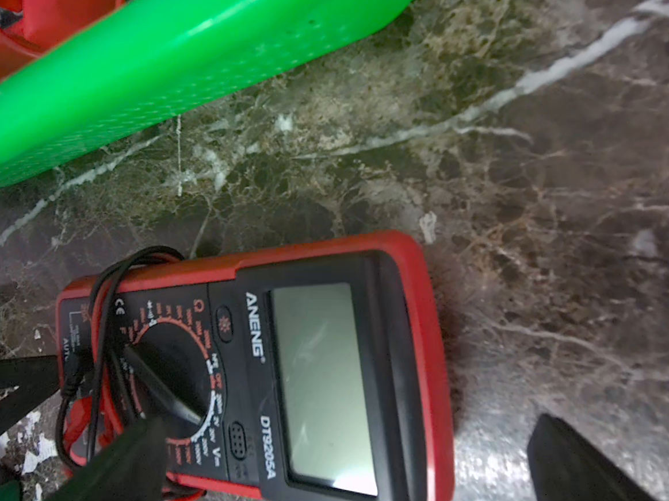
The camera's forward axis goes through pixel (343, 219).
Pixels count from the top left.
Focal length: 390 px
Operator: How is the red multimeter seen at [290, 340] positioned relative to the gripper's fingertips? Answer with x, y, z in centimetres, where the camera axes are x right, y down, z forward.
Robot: [-1.9, -1.4, 3.1]
